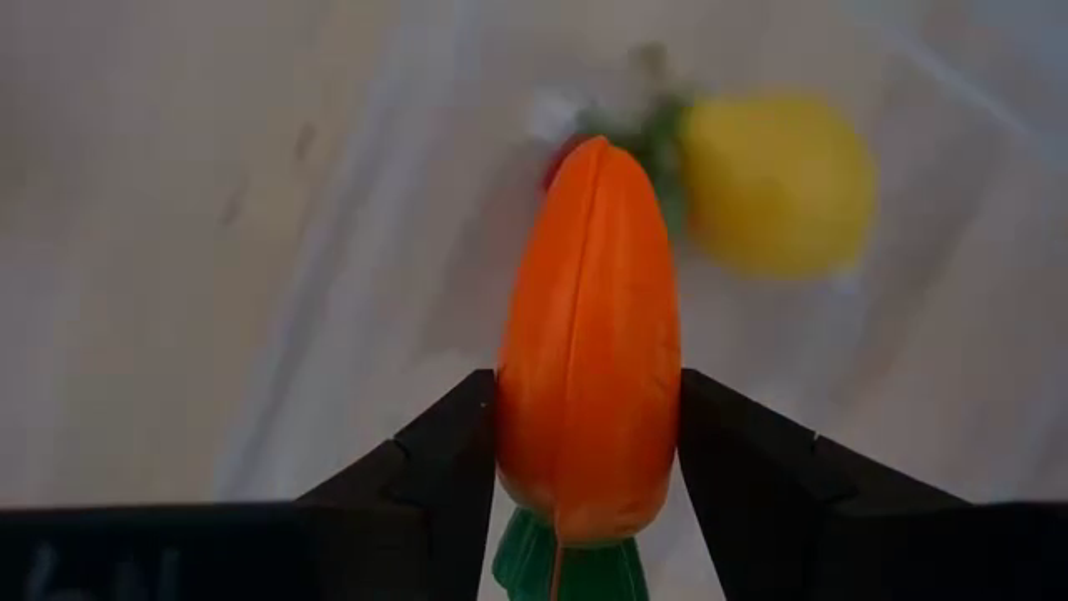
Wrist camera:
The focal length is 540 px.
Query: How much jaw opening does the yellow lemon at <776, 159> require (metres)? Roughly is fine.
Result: ~0.04 m
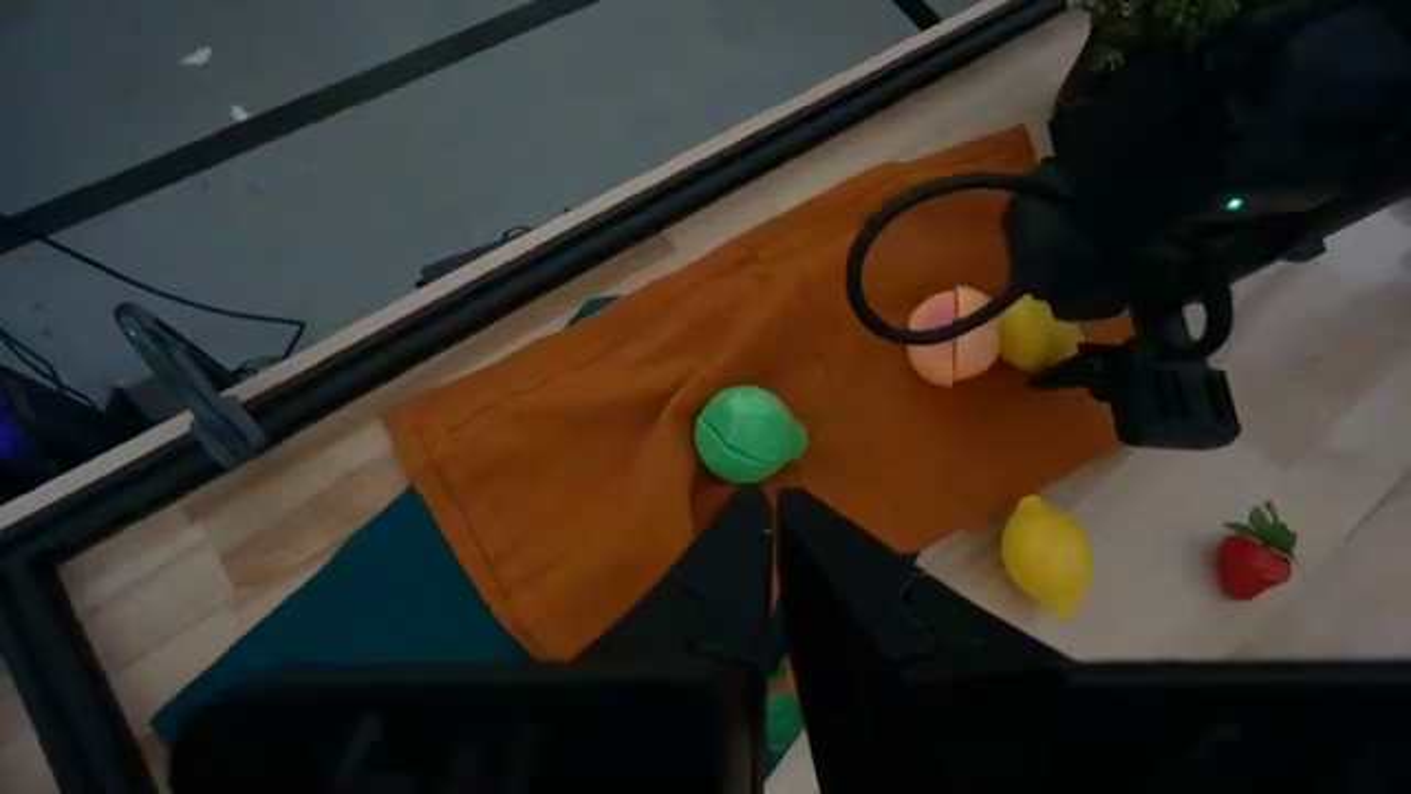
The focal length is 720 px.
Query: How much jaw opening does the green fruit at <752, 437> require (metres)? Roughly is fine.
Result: ~0.05 m
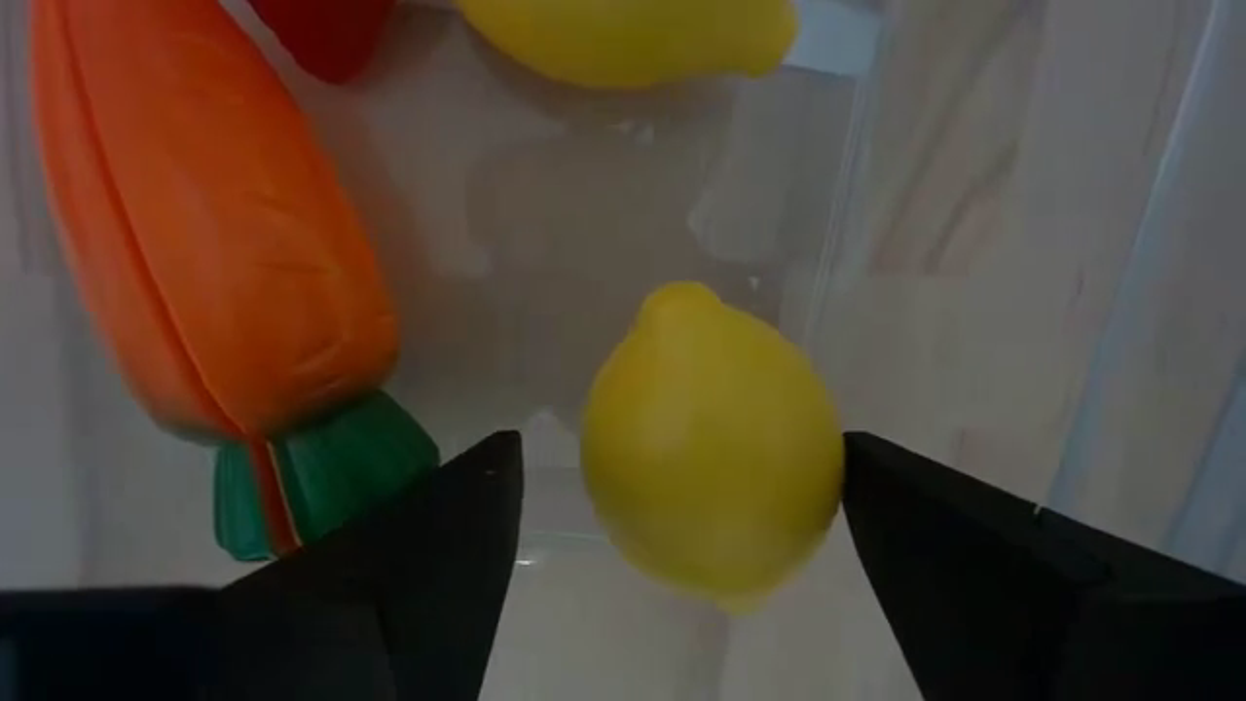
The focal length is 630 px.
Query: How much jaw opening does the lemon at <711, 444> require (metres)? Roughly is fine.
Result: ~0.05 m
